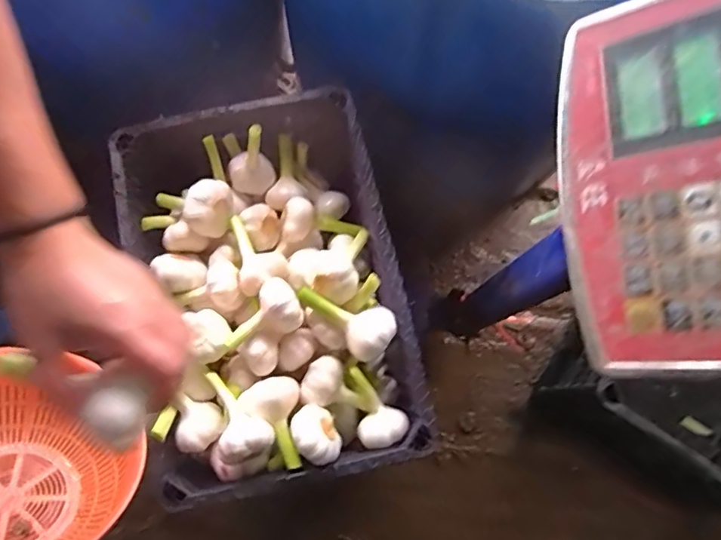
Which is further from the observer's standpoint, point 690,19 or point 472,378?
point 472,378

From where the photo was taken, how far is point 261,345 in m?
0.545

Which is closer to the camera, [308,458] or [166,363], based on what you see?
[166,363]

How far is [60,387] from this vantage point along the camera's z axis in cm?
29.2

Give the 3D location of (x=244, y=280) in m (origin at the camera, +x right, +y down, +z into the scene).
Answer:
(-0.130, 0.011, 0.571)

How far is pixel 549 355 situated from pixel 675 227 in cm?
62.4

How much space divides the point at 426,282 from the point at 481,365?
169mm

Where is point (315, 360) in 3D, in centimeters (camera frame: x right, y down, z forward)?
(-5.0, 10.1, 57.4)

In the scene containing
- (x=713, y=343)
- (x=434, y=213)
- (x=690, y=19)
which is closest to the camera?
(x=713, y=343)

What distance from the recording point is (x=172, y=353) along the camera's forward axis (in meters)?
0.305

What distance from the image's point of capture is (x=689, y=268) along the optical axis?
0.295 m

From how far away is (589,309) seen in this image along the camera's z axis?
1.038ft

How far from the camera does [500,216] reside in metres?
0.949

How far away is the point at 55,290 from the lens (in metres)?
0.283

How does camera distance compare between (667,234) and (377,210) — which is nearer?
(667,234)

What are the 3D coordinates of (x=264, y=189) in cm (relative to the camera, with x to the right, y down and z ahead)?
(-12.4, -10.4, 65.9)

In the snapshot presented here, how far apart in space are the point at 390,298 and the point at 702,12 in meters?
0.360

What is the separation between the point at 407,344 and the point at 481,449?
385 millimetres

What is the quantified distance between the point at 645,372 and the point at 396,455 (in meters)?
0.298

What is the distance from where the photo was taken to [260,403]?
53.4 centimetres

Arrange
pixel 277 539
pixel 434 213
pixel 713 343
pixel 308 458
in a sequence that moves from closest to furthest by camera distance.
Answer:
1. pixel 713 343
2. pixel 308 458
3. pixel 277 539
4. pixel 434 213

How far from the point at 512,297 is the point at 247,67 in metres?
0.614

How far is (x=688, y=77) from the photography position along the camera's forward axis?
32.0 centimetres
